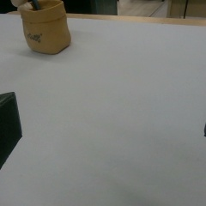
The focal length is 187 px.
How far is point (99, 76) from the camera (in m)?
0.27
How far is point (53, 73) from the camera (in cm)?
29.0
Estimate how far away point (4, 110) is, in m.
0.08
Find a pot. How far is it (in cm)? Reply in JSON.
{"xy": [46, 26], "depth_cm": 30.9}
